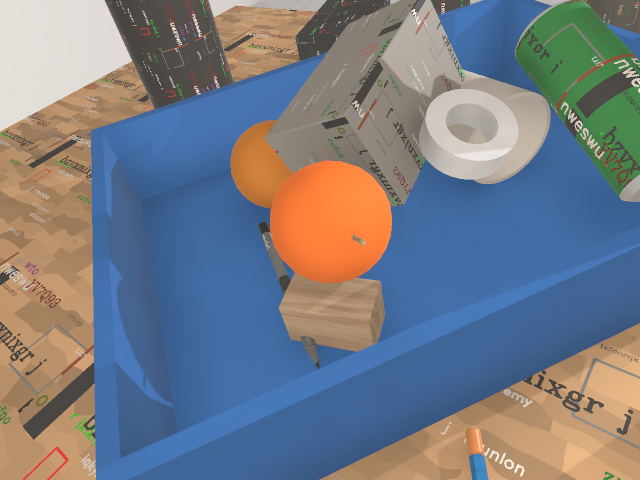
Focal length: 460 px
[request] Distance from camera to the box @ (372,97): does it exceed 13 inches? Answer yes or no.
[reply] No.
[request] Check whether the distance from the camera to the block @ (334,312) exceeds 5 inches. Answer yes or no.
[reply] Yes.
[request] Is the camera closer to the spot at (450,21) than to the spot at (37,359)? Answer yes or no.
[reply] No.
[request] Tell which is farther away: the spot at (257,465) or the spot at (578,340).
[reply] The spot at (578,340).
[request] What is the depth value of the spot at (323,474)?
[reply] Approx. 8.8 inches.
